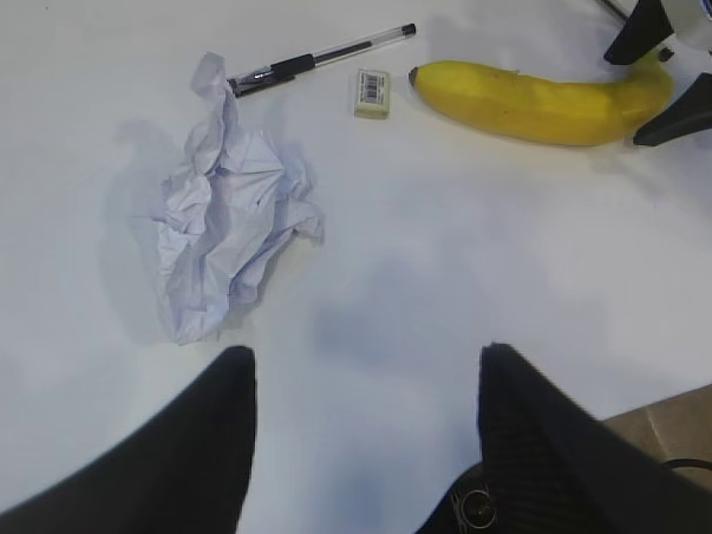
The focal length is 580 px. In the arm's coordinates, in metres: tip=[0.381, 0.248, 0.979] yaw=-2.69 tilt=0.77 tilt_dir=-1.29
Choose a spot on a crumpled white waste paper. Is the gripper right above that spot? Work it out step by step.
Crumpled white waste paper: at (228, 236)
Where the gripper would land: (299, 437)
Gap right in the picture: about -0.045 m
Gap up in the picture: about 0.094 m
Picture right, in the arm's axes = (cos(yaw), sin(yaw)) = (cos(-2.69), sin(-2.69)) = (-0.900, -0.436)
Picture up, in the arm's axes = (-sin(yaw), cos(yaw)) = (0.436, -0.900)
Move = gap right * picture right + gap up * picture up = -0.045 * (-0.900, -0.436) + 0.094 * (0.436, -0.900) = (0.081, -0.065) m
Target = tip + move = (0.381, 0.248) + (0.081, -0.065) = (0.462, 0.183) m
Distance to move = sqrt(0.081^2 + (-0.065)^2) = 0.104 m
Lined up (within 0.02 m)? 0.104 >= 0.02, so no
